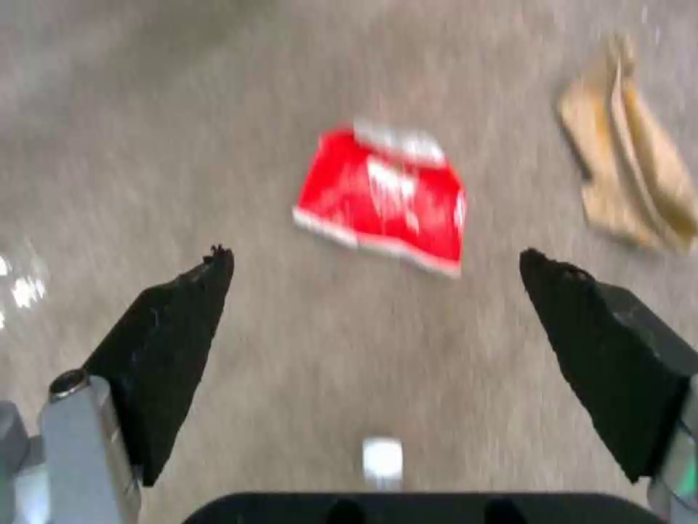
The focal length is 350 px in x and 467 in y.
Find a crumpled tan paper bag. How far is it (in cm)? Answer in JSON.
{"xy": [633, 182], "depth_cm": 37.2}
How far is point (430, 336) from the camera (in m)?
0.33
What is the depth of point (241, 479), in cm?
28.1
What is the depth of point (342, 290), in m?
0.33
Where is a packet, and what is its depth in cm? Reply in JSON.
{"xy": [381, 193], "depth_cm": 32.9}
